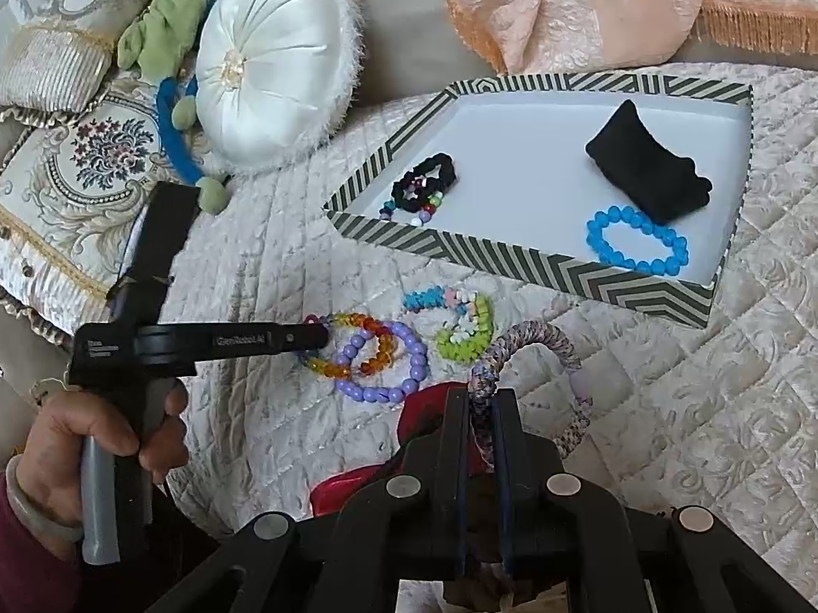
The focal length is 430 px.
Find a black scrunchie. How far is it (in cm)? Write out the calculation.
Pixel: (418, 176)
Edges: (395, 204), (453, 162)
Size in the image = √((453 − 395)² + (204 − 162)²) = 72 px
Real size ≈ 6.6 cm
Distance = focal length × real size ÷ size in the image = 430 × 6.6 ÷ 72 = 39.4 cm
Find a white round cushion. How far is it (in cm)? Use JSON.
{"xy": [280, 36], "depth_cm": 49.0}
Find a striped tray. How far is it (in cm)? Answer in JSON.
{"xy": [682, 300], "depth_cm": 19.8}
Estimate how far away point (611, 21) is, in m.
0.393
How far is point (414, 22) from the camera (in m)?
0.546
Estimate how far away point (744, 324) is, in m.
0.197
